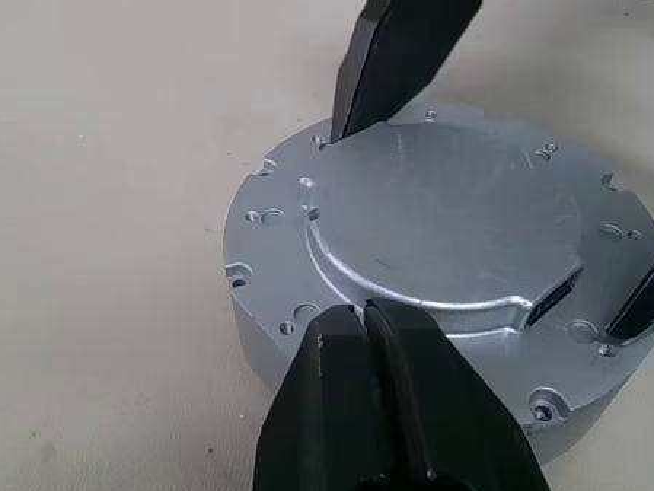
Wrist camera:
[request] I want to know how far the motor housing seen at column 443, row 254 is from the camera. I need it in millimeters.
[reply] about 117 mm
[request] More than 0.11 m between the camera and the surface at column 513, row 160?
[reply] yes
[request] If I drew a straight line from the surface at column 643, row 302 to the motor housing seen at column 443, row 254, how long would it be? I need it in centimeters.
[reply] about 3.6 cm
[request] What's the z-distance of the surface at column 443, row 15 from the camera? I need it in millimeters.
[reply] about 139 mm
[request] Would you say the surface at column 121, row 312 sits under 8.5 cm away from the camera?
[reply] no
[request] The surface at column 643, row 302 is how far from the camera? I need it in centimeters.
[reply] about 10.5 cm
